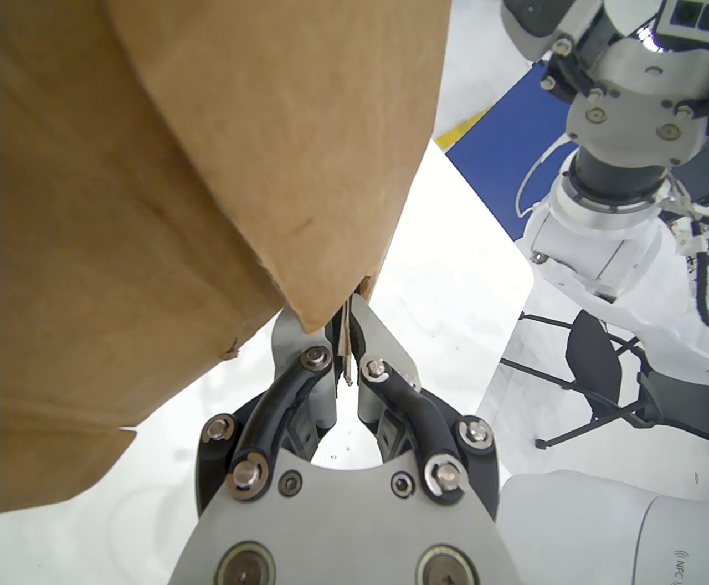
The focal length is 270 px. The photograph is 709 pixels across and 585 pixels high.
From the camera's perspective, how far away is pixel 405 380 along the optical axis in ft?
0.282

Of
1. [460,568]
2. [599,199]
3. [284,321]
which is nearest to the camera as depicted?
[460,568]

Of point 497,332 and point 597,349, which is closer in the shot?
point 497,332

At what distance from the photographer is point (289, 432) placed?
0.246 ft

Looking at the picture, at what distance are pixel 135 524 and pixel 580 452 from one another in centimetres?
241.4

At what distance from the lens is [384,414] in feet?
0.269

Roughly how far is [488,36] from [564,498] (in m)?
4.970

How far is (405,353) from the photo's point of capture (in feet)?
0.317

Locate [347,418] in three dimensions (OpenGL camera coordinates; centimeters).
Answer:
(0.3, -15.4, -34.1)

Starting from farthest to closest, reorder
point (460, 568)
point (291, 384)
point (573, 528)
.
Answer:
point (573, 528) → point (291, 384) → point (460, 568)

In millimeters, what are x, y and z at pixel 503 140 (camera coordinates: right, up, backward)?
(775, 773, -1245)

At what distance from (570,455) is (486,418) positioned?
2.743ft

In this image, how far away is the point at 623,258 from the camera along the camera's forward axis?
0.208 m

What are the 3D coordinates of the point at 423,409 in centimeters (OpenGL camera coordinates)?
(2.2, -3.1, -7.5)

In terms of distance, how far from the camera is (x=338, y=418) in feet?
1.105

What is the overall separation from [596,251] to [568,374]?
210.8cm

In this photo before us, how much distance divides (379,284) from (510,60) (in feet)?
15.466

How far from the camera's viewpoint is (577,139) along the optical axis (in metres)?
0.165

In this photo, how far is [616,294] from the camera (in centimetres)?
22.9

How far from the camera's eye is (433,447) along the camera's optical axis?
6.4 cm

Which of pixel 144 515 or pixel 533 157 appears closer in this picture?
pixel 144 515

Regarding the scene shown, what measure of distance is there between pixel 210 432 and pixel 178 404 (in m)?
0.247

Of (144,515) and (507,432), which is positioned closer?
(144,515)
